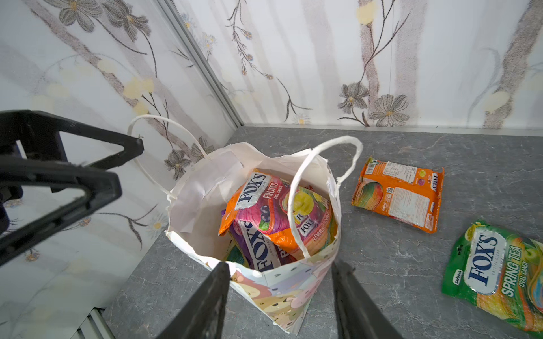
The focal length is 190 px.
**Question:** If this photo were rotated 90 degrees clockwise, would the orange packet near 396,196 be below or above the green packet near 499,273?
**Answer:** above

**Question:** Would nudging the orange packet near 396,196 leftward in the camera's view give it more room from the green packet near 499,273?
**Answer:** yes

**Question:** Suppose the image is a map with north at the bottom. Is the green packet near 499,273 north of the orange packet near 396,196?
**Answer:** yes

